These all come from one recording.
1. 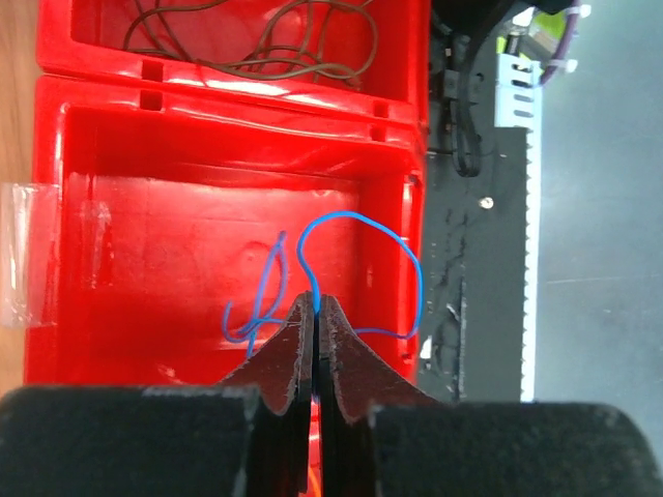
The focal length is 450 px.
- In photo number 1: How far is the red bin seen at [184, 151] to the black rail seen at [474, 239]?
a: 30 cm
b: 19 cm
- b
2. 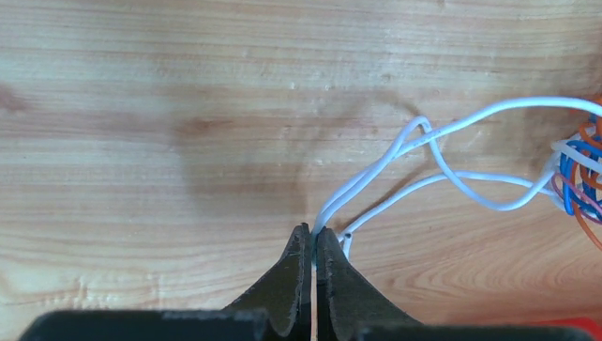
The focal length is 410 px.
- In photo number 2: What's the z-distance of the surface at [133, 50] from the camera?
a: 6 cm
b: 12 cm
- b
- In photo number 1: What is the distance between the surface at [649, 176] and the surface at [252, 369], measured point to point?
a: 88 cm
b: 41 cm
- b
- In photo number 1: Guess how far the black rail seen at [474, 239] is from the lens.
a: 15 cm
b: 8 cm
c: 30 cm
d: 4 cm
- c
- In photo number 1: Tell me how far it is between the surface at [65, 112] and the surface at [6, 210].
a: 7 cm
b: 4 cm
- b
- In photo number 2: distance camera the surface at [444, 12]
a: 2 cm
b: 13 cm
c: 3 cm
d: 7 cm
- b
